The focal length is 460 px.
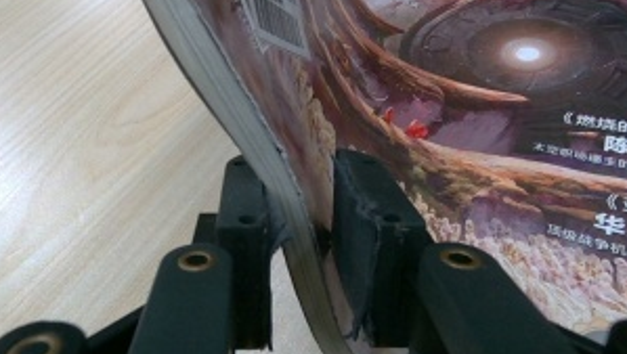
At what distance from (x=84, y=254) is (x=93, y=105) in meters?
0.092

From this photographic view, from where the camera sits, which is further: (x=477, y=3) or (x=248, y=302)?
(x=477, y=3)

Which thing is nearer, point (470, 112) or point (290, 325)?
point (290, 325)

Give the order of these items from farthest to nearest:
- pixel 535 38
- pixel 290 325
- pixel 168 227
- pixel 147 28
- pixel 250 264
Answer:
pixel 147 28, pixel 535 38, pixel 168 227, pixel 290 325, pixel 250 264

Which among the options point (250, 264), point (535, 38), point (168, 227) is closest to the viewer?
point (250, 264)

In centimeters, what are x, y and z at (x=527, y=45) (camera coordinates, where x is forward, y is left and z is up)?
(21.1, -9.5, 5.9)

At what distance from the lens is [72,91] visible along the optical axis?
240 millimetres

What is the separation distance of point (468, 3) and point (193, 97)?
0.480 feet

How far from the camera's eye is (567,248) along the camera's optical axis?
0.154 metres

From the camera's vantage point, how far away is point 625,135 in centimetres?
17.6

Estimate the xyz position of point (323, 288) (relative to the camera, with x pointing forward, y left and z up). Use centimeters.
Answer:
(9.5, -0.2, -2.3)

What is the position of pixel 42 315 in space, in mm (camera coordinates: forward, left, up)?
(162, 101, -52)

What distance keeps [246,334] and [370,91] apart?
0.141 m

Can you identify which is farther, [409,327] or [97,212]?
[97,212]

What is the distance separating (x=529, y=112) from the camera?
189 mm

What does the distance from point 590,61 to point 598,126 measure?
37 millimetres

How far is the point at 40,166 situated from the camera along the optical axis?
0.207m

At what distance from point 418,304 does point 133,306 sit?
0.119 metres

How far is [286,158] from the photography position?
90mm

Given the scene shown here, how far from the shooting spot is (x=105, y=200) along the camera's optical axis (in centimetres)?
19.0

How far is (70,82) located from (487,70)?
0.218 m

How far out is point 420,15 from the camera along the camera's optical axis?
0.232 m

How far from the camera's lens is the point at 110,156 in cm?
20.6
